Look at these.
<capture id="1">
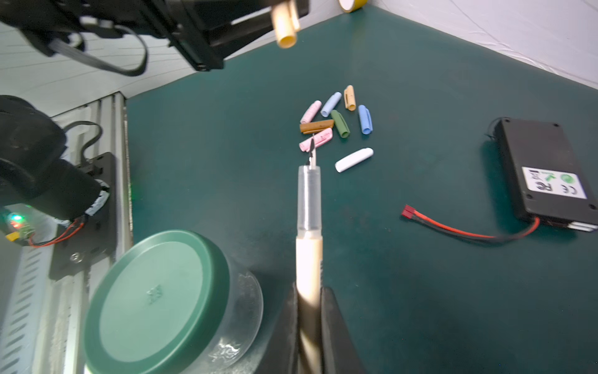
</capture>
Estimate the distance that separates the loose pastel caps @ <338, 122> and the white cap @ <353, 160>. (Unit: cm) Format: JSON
{"estimate_cm": 7.9}
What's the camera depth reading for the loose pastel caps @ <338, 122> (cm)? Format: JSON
{"estimate_cm": 34.6}
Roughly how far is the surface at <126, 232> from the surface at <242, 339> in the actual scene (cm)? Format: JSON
{"estimate_cm": 22.4}
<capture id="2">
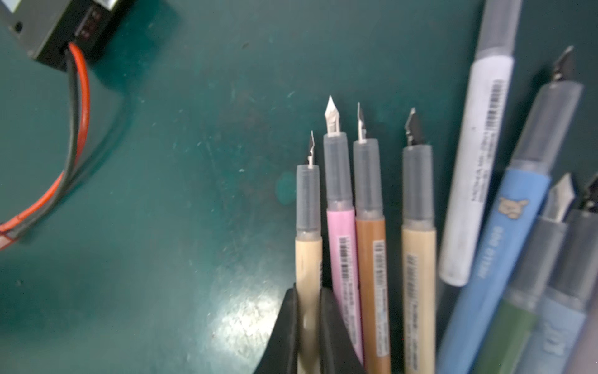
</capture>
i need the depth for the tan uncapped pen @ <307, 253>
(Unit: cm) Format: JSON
{"estimate_cm": 8.8}
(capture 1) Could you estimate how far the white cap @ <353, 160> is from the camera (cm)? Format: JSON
{"estimate_cm": 30.1}
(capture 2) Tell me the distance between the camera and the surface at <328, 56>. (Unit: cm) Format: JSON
{"estimate_cm": 9.9}
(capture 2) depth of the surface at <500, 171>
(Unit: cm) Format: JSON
{"estimate_cm": 8.4}
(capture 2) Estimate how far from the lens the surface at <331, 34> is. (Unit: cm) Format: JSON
{"estimate_cm": 9.9}
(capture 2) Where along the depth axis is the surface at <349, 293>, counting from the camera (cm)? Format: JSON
{"estimate_cm": 8.6}
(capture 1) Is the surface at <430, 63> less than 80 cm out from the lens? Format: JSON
{"estimate": true}
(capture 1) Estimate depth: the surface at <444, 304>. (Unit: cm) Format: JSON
{"estimate_cm": 20.3}
